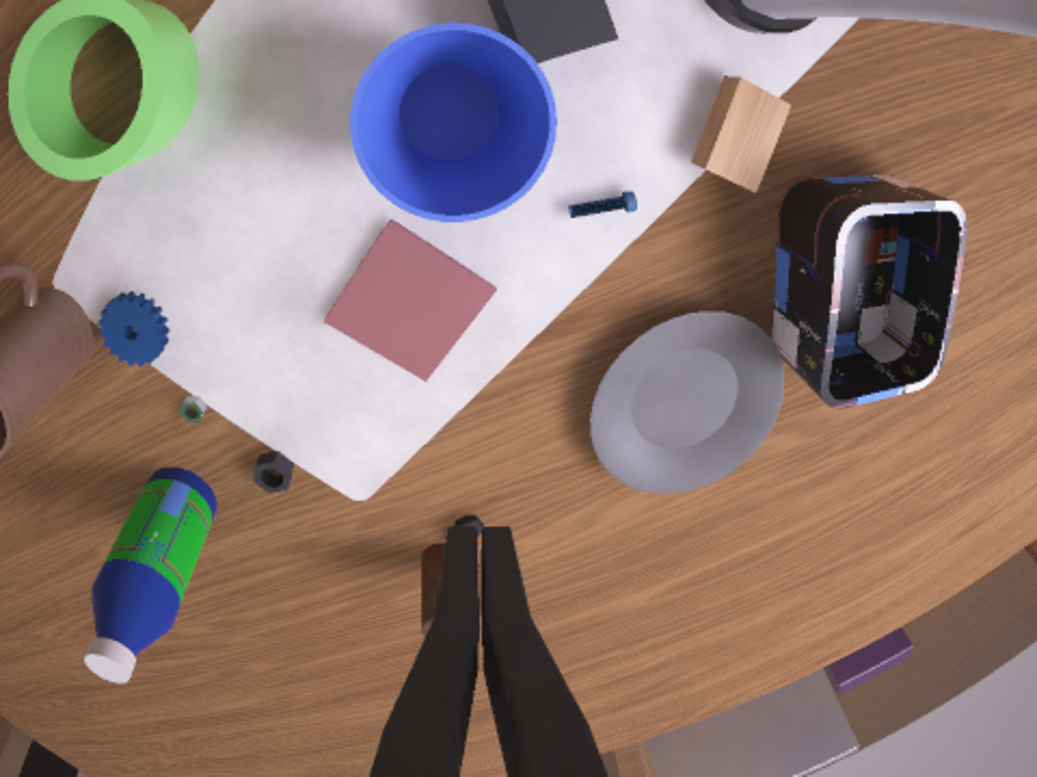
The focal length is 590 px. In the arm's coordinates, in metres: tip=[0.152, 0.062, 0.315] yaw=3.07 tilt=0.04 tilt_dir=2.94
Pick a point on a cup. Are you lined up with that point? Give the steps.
Cup: at (452, 121)
Where the gripper would land: (447, 230)
Error right in the image ~ 0.003 m
Error up in the image ~ 0.062 m
Image right, in the arm's axes = (cos(yaw), sin(yaw)) = (cos(3.07), sin(3.07)) = (-0.997, 0.072)
Image up, in the arm's axes = (-sin(yaw), cos(yaw)) = (-0.072, -0.997)
Move = error right * image right + error up * image up = 0.003 * (-0.997, 0.072) + 0.062 * (-0.072, -0.997) = (-0.007, -0.062) m
New position = tip + move = (0.152, 0.062) + (-0.007, -0.062) = (0.145, 0.000) m
Distance to move = sqrt((-0.007)**2 + (-0.062)**2) = 0.062 m
Lined up (within 0.02 m)? 0.062 >= 0.02, so no
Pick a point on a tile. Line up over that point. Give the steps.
Tile: at (409, 301)
Where the gripper would land: (447, 230)
Error right in the image ~ -0.022 m
Error up in the image ~ -0.041 m
Image right, in the arm's axes = (cos(yaw), sin(yaw)) = (cos(3.07), sin(3.07)) = (-0.997, 0.072)
Image up, in the arm's axes = (-sin(yaw), cos(yaw)) = (-0.072, -0.997)
Move = error right * image right + error up * image up = -0.022 * (-0.997, 0.072) + (-0.041) * (-0.072, -0.997) = (0.025, 0.039) m
New position = tip + move = (0.152, 0.062) + (0.025, 0.039) = (0.177, 0.101) m
Distance to move = sqrt(0.025**2 + 0.039**2) = 0.046 m
Lined up to begin with (within 0.02 m)? 0.046 >= 0.02, so no
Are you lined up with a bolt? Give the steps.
Bolt: at (605, 206)
Where the gripper would land: (447, 230)
Error right in the image ~ 0.089 m
Error up in the image ~ 0.018 m
Image right, in the arm's axes = (cos(yaw), sin(yaw)) = (cos(3.07), sin(3.07)) = (-0.997, 0.072)
Image up, in the arm's axes = (-sin(yaw), cos(yaw)) = (-0.072, -0.997)
Move = error right * image right + error up * image up = 0.089 * (-0.997, 0.072) + 0.018 * (-0.072, -0.997) = (-0.090, -0.012) m
New position = tip + move = (0.152, 0.062) + (-0.090, -0.012) = (0.062, 0.050) m
Distance to move = sqrt((-0.090)**2 + (-0.012)**2) = 0.091 m
Lined up (within 0.02 m)? 0.091 >= 0.02, so no
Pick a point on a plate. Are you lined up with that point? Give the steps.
Plate: at (688, 402)
Where the gripper would land: (447, 230)
Error right in the image ~ 0.166 m
Error up in the image ~ -0.117 m
Image right, in the arm's axes = (cos(yaw), sin(yaw)) = (cos(3.07), sin(3.07)) = (-0.997, 0.072)
Image up, in the arm's axes = (-sin(yaw), cos(yaw)) = (-0.072, -0.997)
Move = error right * image right + error up * image up = 0.166 * (-0.997, 0.072) + (-0.117) * (-0.072, -0.997) = (-0.157, 0.129) m
New position = tip + move = (0.152, 0.062) + (-0.157, 0.129) = (-0.005, 0.191) m
Distance to move = sqrt((-0.157)**2 + 0.129**2) = 0.203 m
Lined up (within 0.02 m)? 0.203 >= 0.02, so no
